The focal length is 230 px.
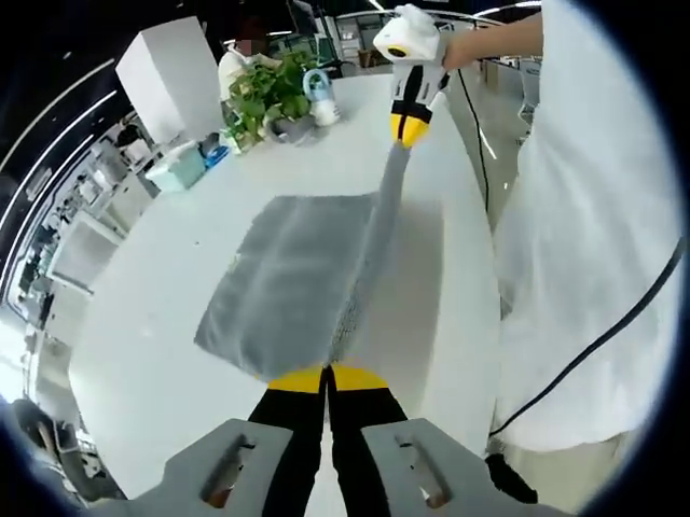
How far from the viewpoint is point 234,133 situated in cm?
63.4

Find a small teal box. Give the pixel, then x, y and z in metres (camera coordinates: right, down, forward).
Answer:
(176, 170), at (-0.551, -0.315, 0.603)

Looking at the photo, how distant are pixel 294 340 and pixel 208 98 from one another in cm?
374.0

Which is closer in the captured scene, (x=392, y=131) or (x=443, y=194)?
(x=392, y=131)

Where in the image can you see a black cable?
[606, 335]

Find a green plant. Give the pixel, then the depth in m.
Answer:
[270, 97], 0.555 m

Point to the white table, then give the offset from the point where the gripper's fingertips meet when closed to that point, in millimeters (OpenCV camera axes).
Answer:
(162, 323), offset (-345, 74, 224)

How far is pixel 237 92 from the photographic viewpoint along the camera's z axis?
1.944 feet

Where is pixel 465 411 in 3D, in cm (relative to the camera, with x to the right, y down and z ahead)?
(14.5, 16.8, 18.3)

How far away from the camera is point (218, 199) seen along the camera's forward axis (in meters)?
0.55

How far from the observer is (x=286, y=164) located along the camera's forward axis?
1.858 feet

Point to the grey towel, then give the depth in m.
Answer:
[291,280], 0.334 m

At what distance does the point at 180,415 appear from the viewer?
235 millimetres

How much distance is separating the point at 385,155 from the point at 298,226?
0.28 meters

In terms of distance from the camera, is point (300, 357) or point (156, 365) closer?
point (300, 357)

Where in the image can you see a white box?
(167,75)

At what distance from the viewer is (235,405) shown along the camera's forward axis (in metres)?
0.24

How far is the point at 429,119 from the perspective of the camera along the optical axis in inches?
9.39

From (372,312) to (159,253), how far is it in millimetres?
578

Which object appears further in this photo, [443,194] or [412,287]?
[443,194]

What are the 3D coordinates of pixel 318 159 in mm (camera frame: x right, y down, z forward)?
(-43, -258, 539)

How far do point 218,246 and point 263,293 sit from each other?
0.19 m

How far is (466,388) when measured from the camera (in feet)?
0.65
